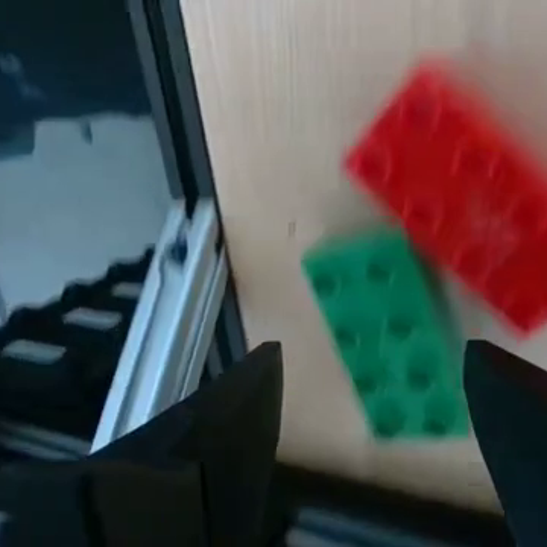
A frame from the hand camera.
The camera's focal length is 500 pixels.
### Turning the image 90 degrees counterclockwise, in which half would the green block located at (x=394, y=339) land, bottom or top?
top

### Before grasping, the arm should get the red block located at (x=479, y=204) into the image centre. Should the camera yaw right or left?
right

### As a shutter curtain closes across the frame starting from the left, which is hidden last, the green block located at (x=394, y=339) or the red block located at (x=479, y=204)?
the red block

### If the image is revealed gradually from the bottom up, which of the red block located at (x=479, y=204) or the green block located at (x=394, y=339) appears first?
the green block

